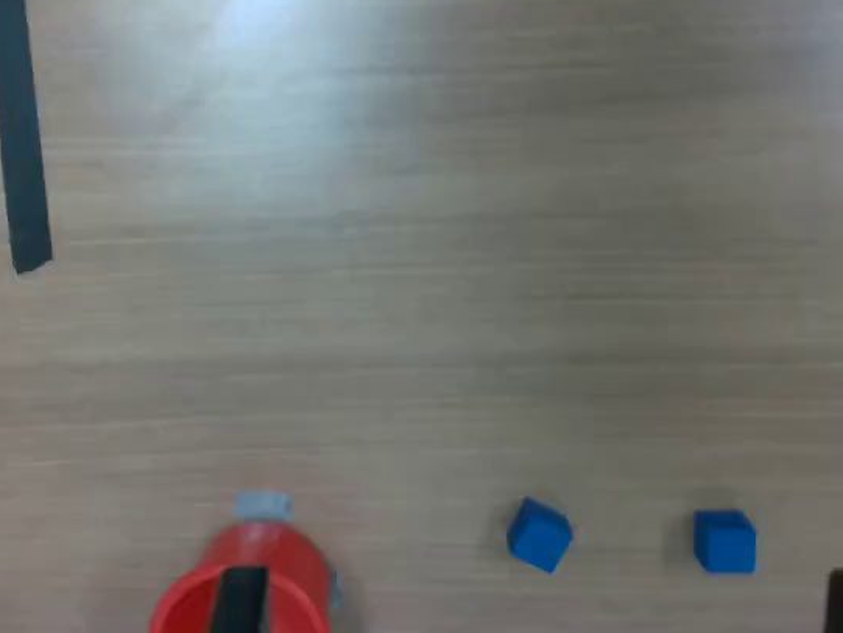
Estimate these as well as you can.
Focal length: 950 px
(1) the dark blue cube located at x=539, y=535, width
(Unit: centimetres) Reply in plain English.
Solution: Width-wise, the dark blue cube located at x=539, y=535 comes in at 3.1 cm.
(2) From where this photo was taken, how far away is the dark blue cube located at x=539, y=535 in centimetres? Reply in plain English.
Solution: The z-distance from the camera to the dark blue cube located at x=539, y=535 is 51.2 cm.
